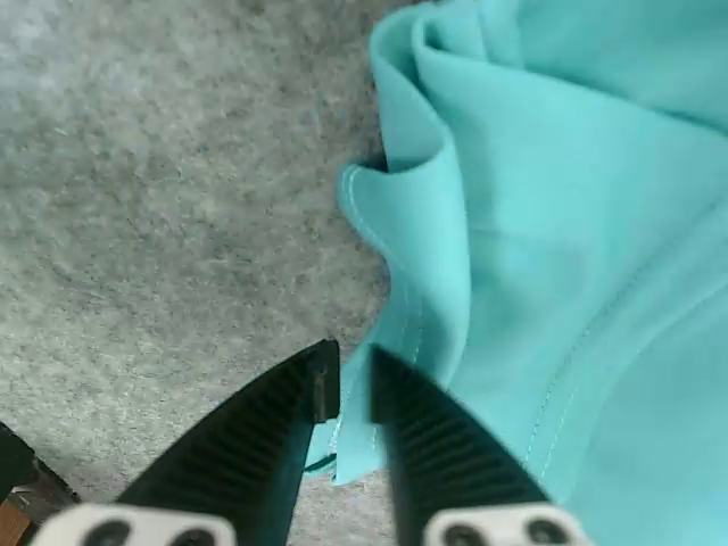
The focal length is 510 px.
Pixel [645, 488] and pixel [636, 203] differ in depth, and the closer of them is pixel [636, 203].
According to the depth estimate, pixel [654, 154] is 118 mm from the camera.
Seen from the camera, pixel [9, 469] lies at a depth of 214 mm.
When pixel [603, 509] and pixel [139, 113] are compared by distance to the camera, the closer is pixel [139, 113].
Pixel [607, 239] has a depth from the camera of 131 mm.
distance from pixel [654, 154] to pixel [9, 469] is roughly 261 mm
